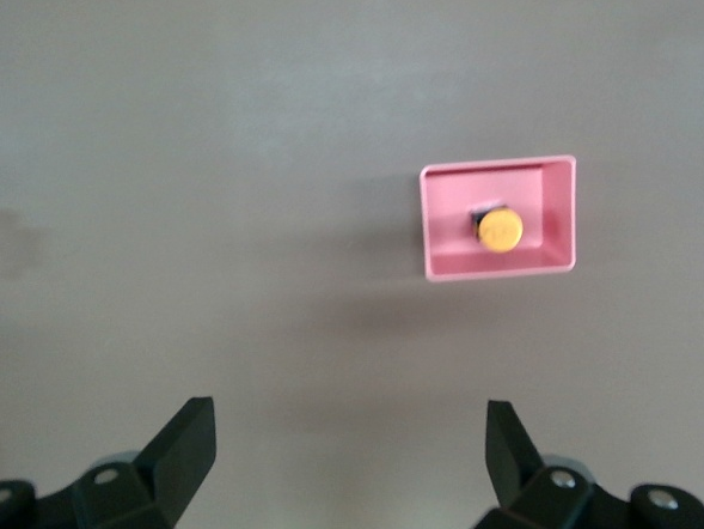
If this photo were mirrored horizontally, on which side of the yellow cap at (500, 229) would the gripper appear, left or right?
Right.

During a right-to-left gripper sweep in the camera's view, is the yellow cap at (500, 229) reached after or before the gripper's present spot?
Before.

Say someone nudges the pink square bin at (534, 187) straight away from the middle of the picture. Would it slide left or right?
Right.

